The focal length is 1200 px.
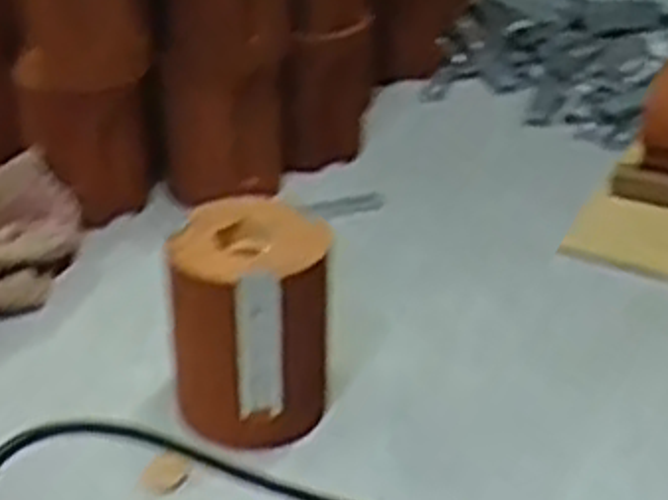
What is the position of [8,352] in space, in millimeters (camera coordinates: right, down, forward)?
(-182, 58, 662)

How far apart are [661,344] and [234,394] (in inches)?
9.91

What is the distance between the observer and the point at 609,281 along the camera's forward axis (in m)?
0.715

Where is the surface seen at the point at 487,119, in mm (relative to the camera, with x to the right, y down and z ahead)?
(110, -94, 888)

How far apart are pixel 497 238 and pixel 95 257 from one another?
0.248m

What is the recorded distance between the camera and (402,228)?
755 millimetres

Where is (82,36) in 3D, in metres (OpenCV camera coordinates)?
(-0.148, -0.126, 0.700)

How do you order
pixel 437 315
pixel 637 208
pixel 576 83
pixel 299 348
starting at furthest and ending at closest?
1. pixel 576 83
2. pixel 637 208
3. pixel 437 315
4. pixel 299 348

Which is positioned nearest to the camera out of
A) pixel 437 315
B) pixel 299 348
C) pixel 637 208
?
pixel 299 348

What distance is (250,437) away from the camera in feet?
1.914

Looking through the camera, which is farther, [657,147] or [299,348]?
[657,147]

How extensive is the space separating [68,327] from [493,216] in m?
0.277

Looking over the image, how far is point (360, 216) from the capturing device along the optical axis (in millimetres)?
755

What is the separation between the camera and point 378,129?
84.5 cm

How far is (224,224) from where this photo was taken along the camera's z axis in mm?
580

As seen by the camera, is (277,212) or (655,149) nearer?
(277,212)

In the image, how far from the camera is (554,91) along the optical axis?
0.916 meters

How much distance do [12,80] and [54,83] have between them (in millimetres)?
31

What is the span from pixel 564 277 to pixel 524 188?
94mm

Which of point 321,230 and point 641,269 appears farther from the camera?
point 641,269

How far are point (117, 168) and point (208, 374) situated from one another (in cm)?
22.2

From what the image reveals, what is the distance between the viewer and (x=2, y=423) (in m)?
0.603

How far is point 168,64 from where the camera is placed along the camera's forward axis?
718mm
